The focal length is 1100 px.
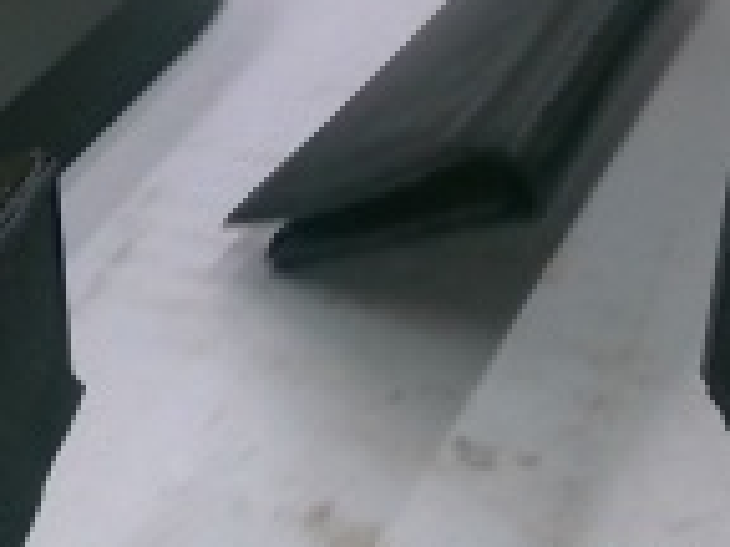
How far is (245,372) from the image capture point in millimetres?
233

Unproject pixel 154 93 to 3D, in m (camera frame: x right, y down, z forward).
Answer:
(-0.062, -0.052, 0.315)

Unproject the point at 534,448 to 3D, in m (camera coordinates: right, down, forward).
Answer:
(0.032, 0.033, 0.214)

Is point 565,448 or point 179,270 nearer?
point 565,448

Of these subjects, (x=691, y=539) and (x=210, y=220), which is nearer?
(x=691, y=539)

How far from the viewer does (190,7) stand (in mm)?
325

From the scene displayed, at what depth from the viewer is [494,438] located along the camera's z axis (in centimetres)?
21.6

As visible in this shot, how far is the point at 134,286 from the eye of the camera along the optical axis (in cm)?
25.5

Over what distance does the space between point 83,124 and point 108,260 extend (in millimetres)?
50

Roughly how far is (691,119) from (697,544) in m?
0.126

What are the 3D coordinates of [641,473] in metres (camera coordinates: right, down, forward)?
(0.050, 0.036, 0.208)

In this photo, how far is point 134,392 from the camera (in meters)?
0.231

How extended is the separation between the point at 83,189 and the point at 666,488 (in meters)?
0.162

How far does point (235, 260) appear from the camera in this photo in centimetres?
25.8

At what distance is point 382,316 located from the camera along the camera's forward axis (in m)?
0.242

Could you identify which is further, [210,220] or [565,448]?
[210,220]

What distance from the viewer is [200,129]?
0.984ft

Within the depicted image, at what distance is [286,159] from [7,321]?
0.198 metres

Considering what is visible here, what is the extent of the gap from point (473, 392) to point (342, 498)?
0.036m

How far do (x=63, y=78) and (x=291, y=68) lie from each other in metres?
0.069

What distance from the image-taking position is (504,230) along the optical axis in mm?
259
